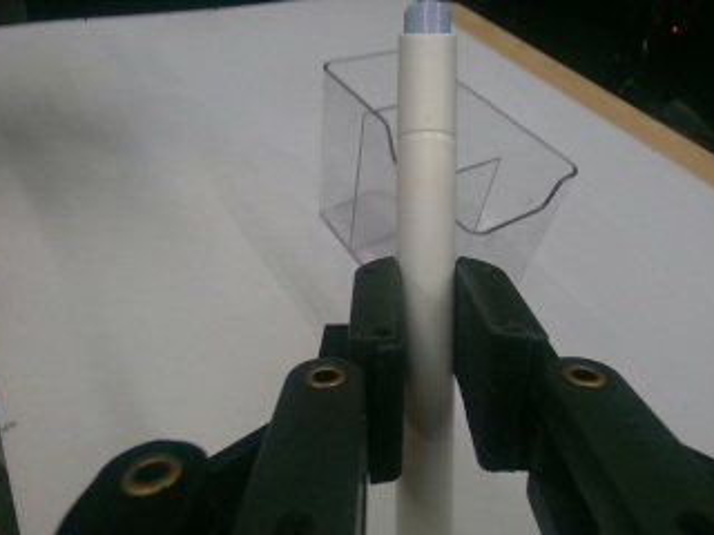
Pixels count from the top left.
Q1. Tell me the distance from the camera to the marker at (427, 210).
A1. 87 mm

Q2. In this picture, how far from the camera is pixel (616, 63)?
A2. 1733 mm

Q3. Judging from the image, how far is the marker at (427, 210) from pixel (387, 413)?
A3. 37 mm

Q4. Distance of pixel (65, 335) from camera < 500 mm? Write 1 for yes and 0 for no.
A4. 1

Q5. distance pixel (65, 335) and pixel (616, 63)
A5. 2008 mm

